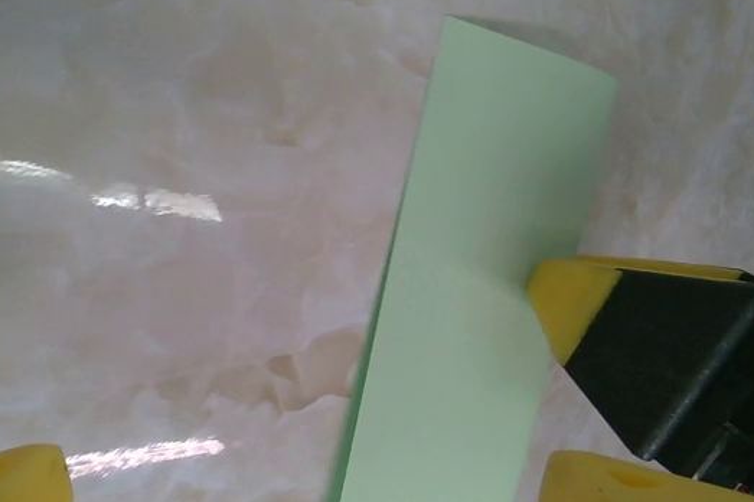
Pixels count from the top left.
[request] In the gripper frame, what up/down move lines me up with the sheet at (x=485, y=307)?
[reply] down by 0.048 metres
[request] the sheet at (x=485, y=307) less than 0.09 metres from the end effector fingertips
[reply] no
